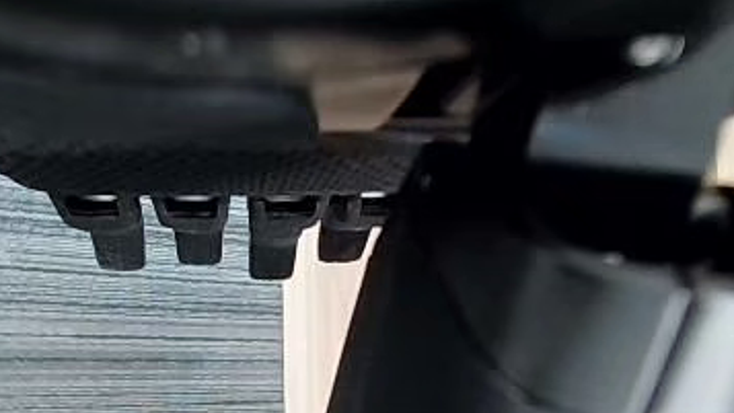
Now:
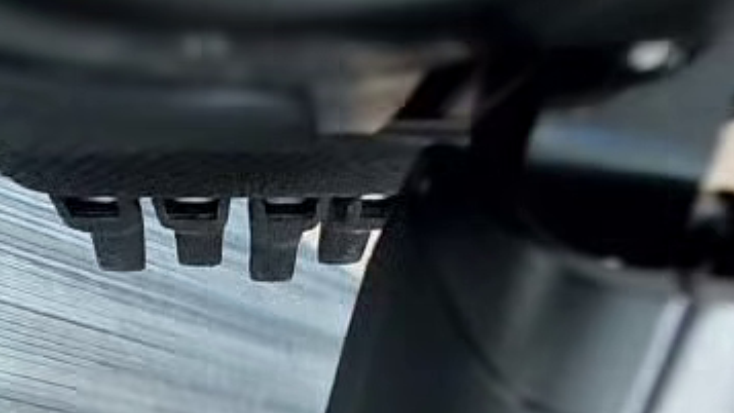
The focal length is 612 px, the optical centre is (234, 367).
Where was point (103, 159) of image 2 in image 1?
on the gripper
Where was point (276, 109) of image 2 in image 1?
on the gripper
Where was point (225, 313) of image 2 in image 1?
hidden
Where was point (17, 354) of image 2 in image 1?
out of view
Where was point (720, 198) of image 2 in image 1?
on the gripper
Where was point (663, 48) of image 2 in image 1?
on the gripper
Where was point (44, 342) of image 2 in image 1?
out of view
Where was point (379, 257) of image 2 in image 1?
on the gripper
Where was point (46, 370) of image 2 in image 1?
out of view
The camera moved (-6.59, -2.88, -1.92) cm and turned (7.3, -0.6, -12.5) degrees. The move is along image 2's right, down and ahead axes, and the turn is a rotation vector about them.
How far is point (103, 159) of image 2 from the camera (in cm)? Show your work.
In image 1: it moves with the camera, so can't triangulate
Depth ≈ 7.6 cm
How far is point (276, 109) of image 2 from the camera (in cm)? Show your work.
In image 1: it moves with the camera, so can't triangulate
Depth ≈ 5.4 cm
